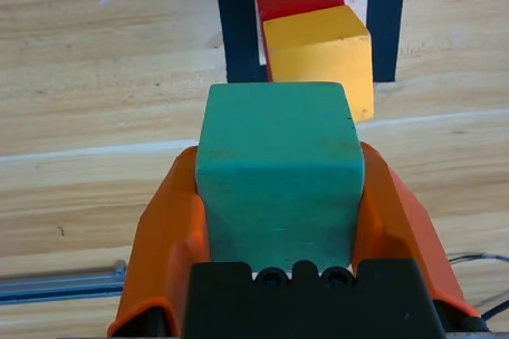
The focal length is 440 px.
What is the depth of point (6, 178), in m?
0.299
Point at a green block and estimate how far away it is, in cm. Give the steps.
Position in the image: (279, 155)
Endpoints: (197, 176), (363, 176)
Size in pixels = 363 - 197 = 166 px
Real size ≈ 4.1 cm
Depth = focal length * real size / size in pixels = 440 * 4.1 / 166 = 10.9 cm
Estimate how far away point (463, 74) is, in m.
0.268
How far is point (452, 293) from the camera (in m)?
0.087
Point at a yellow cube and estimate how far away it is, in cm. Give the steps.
Position in the image: (319, 44)
Endpoints: (271, 72), (371, 60)
Size in pixels = sqrt((371 - 271)^2 + (72 - 60)^2) = 101 px
Real size ≈ 4.0 cm
Depth = focal length * real size / size in pixels = 440 * 4.0 / 101 = 17.4 cm
